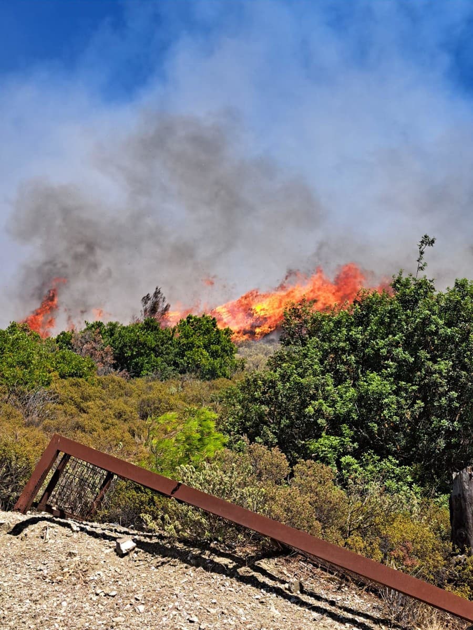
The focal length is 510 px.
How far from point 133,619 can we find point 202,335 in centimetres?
2531

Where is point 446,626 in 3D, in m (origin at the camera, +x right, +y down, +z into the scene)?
(1.92, 2.85, 4.63)

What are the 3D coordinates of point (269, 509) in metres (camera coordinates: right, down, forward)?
(0.38, 2.21, 5.76)

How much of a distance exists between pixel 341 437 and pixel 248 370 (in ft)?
59.1

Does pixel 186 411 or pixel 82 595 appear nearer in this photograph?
pixel 82 595

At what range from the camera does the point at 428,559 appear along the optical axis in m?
5.43

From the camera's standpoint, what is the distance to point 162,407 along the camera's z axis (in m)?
17.6

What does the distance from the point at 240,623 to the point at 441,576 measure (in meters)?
2.46

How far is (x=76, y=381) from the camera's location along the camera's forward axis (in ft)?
60.7

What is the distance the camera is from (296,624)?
165 inches

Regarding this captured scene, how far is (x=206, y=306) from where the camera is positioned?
62.2m

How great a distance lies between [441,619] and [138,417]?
12731 millimetres

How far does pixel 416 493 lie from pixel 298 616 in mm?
5531

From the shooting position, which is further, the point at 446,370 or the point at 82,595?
the point at 446,370

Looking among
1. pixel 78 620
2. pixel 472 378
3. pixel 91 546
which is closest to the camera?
pixel 78 620

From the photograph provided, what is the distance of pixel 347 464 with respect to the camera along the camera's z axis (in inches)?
387

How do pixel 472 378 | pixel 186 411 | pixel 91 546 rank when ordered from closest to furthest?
pixel 91 546 → pixel 472 378 → pixel 186 411

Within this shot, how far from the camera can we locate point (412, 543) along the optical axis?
5.68 m

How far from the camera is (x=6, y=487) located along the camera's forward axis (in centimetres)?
738

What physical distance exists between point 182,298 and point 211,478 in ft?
194

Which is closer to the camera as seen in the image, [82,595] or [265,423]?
[82,595]

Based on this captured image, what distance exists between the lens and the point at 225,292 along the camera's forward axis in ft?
210

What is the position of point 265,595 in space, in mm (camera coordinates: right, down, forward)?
(265, 2553, 4609)
